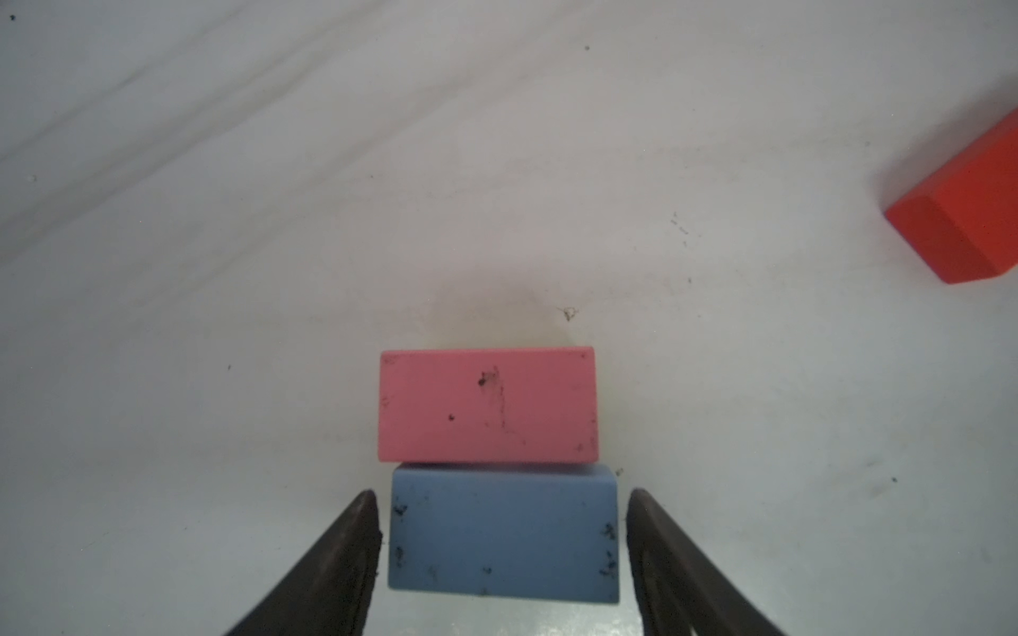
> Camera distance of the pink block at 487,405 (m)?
About 0.099 m.
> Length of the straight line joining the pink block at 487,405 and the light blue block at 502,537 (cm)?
About 3.2 cm.
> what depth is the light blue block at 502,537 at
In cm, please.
About 9.5 cm.
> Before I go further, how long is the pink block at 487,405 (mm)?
About 61 mm.
